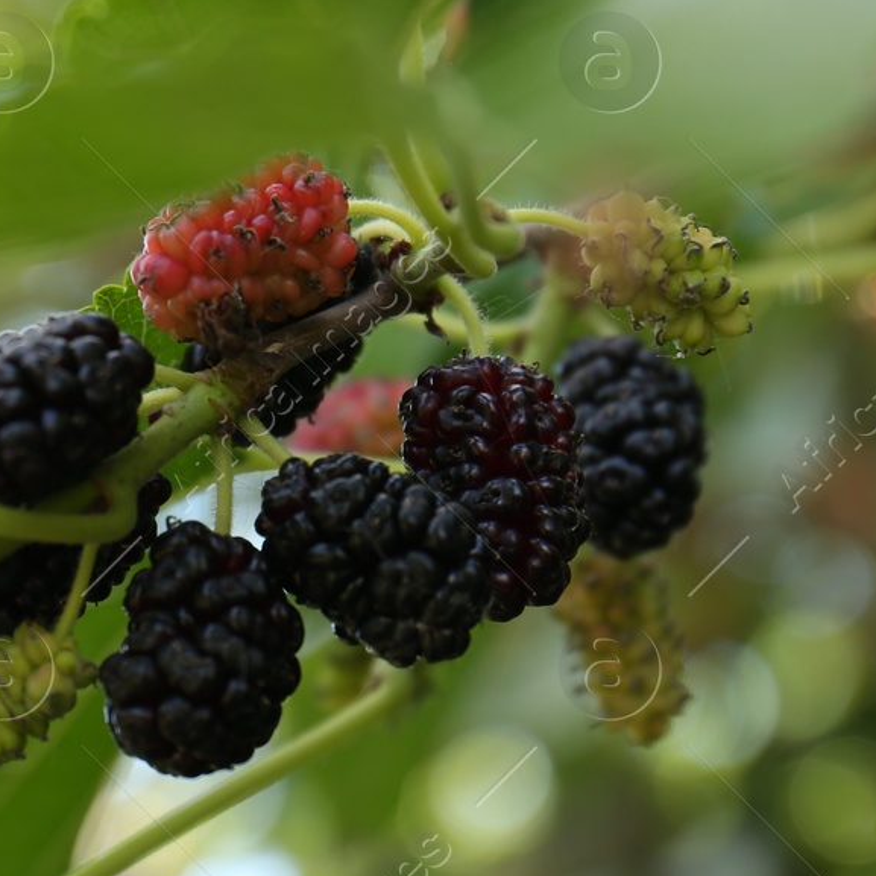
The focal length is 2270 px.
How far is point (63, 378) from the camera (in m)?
0.167
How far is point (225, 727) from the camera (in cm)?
17.0
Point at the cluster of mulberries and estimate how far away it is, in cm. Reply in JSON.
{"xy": [319, 515], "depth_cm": 17.3}
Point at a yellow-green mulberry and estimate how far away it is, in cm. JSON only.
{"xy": [623, 649], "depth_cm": 21.3}
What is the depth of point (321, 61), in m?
0.129
